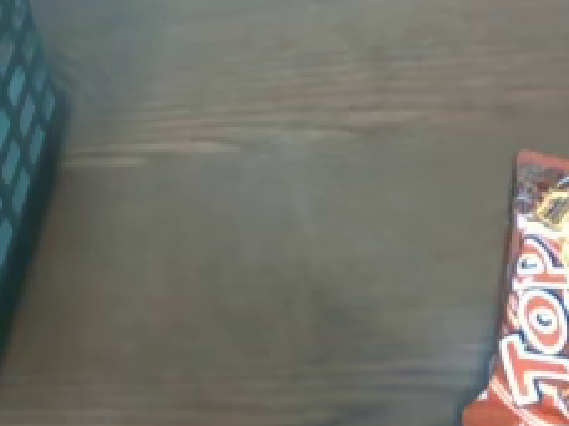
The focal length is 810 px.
range to the point at (437, 280) = 436 millimeters.
range to the point at (170, 133) = 532 millimeters.
range to the point at (365, 297) = 435 millimeters.
range to the point at (500, 407) = 369 millimeters.
